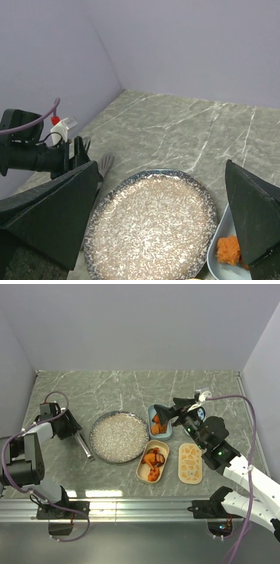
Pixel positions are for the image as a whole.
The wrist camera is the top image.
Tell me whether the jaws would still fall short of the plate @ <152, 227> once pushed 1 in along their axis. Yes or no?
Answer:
yes
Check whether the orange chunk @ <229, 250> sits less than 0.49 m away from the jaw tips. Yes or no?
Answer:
yes
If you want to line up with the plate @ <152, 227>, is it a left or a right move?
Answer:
left
